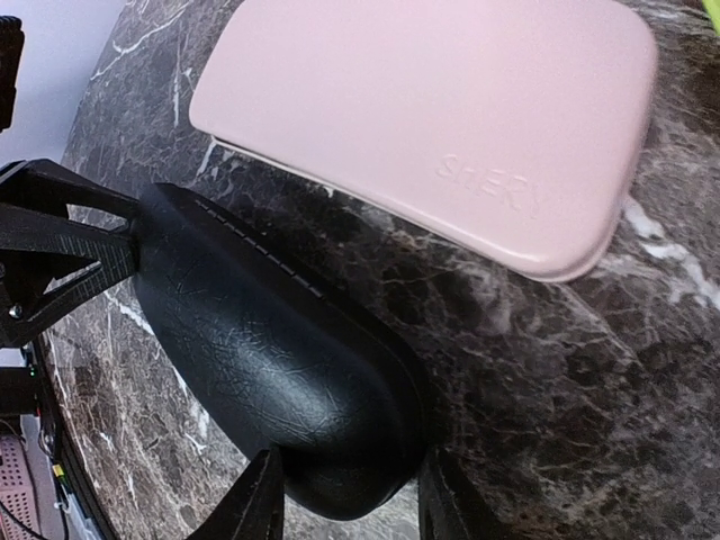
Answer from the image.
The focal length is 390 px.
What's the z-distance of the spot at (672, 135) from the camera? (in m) 0.07 m
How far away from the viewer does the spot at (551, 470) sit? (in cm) 8 cm
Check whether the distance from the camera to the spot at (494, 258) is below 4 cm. no
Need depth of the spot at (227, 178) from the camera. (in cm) 17 cm
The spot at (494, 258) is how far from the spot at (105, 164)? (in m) 0.34 m
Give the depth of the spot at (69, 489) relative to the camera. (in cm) 31 cm
